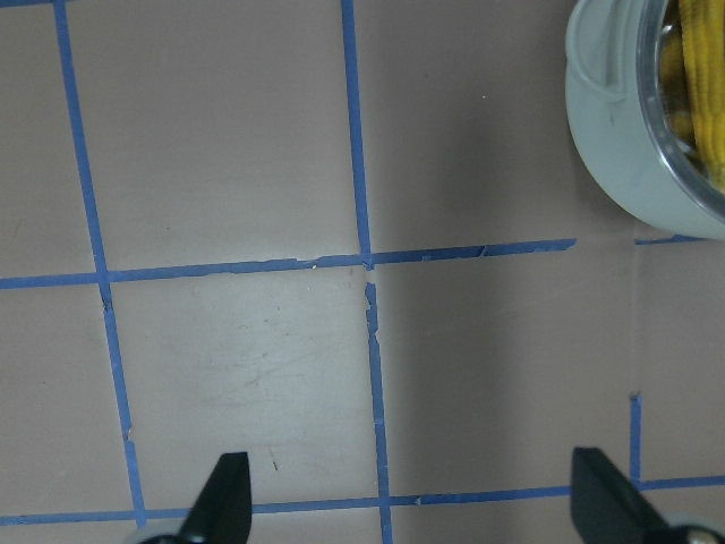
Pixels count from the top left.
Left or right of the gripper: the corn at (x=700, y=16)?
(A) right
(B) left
(A)
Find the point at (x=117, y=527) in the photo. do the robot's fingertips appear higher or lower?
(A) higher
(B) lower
(A)
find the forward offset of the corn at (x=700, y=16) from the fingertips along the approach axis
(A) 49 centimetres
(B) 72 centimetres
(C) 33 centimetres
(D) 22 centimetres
(D)
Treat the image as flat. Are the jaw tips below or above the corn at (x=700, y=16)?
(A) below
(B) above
(A)
